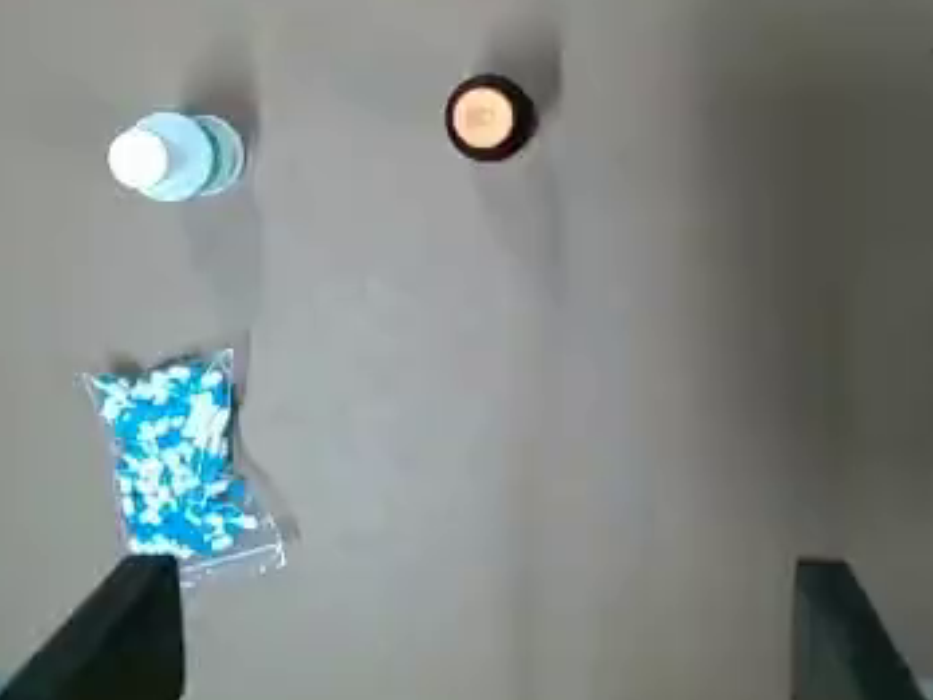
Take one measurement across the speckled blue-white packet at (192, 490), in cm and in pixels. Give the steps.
Physical size ≈ 12.8 cm
Edge pixels: (160, 365), (212, 567)
Apparent size = √((212 − 160)² + (567 − 365)²) = 209 px
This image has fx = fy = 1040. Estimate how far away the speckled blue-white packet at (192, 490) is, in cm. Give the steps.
Depth = focal length × physical size / apparent size = 1040 × 12.8 / 209 = 63.7 cm
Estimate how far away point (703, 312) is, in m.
0.61
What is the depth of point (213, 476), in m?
0.62
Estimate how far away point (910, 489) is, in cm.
61.5
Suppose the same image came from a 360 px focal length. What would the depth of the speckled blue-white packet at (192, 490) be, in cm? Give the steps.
Depth = focal length × physical size / apparent size = 360 × 12.8 / 209 = 22.0 cm
